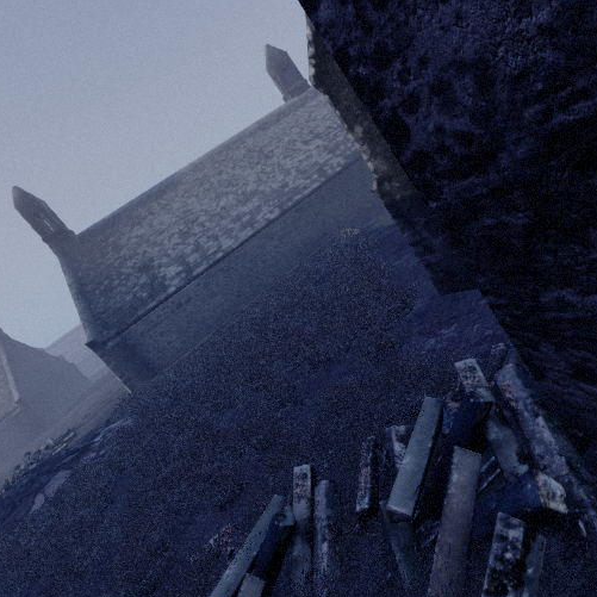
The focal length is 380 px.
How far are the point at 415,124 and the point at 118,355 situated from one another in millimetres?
20197

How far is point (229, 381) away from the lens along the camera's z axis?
30.3ft

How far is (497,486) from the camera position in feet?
9.61

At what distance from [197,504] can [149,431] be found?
187 inches

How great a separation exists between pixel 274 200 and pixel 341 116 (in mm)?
16785

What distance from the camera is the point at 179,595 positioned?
394cm

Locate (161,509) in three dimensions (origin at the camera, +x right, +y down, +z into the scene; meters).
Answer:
(-2.01, 3.13, 5.99)

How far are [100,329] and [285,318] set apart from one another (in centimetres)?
1297

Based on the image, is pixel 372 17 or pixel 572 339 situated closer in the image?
pixel 372 17

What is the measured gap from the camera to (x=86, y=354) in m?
77.2

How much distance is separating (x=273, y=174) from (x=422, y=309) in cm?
1887

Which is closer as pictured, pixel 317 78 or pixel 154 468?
pixel 317 78

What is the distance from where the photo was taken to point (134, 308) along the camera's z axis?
2029cm

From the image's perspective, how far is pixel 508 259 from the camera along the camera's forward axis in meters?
2.16

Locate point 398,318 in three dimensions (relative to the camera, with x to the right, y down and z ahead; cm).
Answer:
(173, 34, 644)

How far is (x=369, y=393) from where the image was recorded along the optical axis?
4423 mm

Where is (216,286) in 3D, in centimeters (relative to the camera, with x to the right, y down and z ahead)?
(-433, -67, 2087)

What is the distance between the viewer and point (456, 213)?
7.44 ft

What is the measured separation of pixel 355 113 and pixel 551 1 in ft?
15.0

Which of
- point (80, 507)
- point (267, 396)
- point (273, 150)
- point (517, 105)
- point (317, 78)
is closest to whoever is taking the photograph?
point (517, 105)

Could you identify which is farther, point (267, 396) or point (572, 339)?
point (267, 396)

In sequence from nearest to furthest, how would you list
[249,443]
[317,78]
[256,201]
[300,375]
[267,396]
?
[317,78], [249,443], [267,396], [300,375], [256,201]

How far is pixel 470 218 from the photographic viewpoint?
2.20 metres
